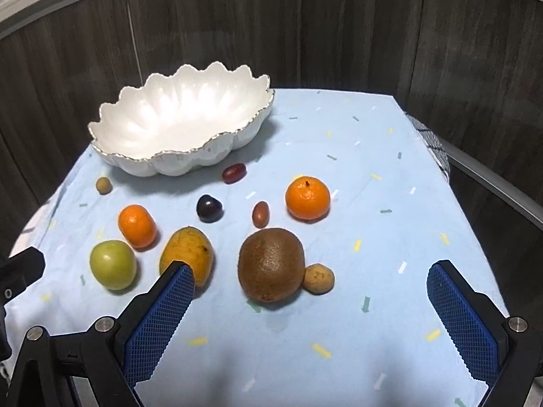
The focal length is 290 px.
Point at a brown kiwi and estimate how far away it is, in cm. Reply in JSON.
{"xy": [271, 257], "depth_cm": 21.2}
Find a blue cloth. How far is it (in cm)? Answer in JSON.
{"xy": [356, 373], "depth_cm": 17.8}
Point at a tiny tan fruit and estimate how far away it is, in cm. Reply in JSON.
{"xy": [317, 278], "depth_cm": 22.5}
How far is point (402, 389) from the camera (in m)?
0.164
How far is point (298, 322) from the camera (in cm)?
21.3
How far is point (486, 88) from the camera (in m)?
0.389
